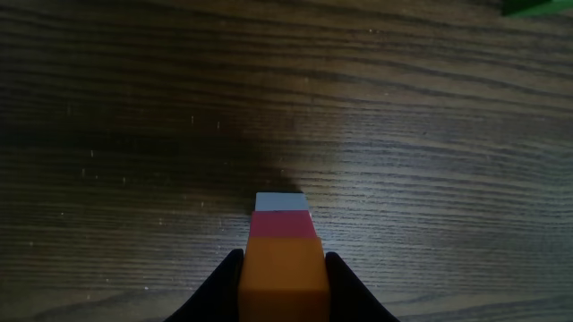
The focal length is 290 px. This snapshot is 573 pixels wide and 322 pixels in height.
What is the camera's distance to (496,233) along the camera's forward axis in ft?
0.558

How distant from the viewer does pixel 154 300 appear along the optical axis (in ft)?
0.545

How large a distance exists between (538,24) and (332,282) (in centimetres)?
16.7

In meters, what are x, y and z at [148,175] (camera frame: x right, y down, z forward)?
(-0.069, 0.007, 0.151)

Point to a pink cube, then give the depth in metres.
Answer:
(284, 224), 0.119 metres

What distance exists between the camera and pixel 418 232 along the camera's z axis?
0.547 feet

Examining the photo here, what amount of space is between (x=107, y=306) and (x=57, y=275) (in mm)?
32

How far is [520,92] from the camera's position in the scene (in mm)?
152

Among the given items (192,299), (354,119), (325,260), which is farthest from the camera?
(354,119)

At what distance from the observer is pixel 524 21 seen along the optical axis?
145mm

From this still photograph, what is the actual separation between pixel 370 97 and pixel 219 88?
7.6 cm

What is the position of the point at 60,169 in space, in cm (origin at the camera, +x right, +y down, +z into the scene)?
(-11.3, 0.4, 14.7)

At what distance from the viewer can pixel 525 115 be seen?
0.510 ft

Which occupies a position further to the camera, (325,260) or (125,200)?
(125,200)

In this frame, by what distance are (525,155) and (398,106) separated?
0.263ft

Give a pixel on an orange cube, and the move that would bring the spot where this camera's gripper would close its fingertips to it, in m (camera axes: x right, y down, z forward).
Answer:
[279,263], offset (-0.001, -0.005, -0.009)

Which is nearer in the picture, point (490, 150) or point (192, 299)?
point (192, 299)

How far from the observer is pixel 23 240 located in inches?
6.07

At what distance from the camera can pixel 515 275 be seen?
0.177 m

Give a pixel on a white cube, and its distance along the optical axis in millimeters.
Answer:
[279,201], 145 millimeters
